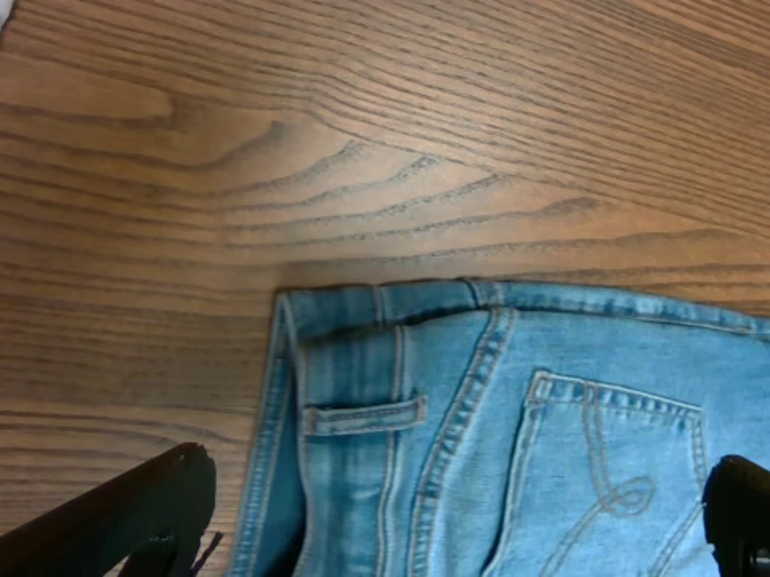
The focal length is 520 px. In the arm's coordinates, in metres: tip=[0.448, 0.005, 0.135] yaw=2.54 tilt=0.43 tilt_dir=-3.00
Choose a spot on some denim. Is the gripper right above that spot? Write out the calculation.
Denim: pixel (502, 419)
Going straight down, the gripper lands at: (358, 314)
Offset right in the picture ≈ 0.064 m
Offset up in the picture ≈ -0.052 m
Picture right, in the arm's axes = (cos(yaw), sin(yaw)) = (cos(2.54), sin(2.54)) = (-0.824, 0.566)
Picture up, in the arm's axes = (-sin(yaw), cos(yaw)) = (-0.566, -0.824)
Move = offset right · picture right + offset up · picture up = 0.064 · (-0.824, 0.566) + (-0.052) · (-0.566, -0.824) = (-0.023, 0.079) m
New position = tip + move = (0.448, 0.005) + (-0.023, 0.079) = (0.425, 0.084) m
Distance to move = √((-0.023)² + 0.079²) = 0.082 m
Lined up (within 0.02 m)? 0.082 ≥ 0.02, so no
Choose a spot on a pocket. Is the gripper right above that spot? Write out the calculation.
Pocket: pixel (607, 473)
Going straight down, the gripper lands at: (358, 314)
Offset right in the picture ≈ 0.124 m
Offset up in the picture ≈ -0.091 m
Picture right, in the arm's axes = (cos(yaw), sin(yaw)) = (cos(2.54), sin(2.54)) = (-0.824, 0.566)
Picture up, in the arm's axes = (-sin(yaw), cos(yaw)) = (-0.566, -0.824)
Move = offset right · picture right + offset up · picture up = 0.124 · (-0.824, 0.566) + (-0.091) · (-0.566, -0.824) = (-0.051, 0.145) m
New position = tip + move = (0.448, 0.005) + (-0.051, 0.145) = (0.397, 0.150) m
Distance to move = √((-0.051)² + 0.145²) = 0.154 m
Lined up (within 0.02 m)? 0.154 ≥ 0.02, so no
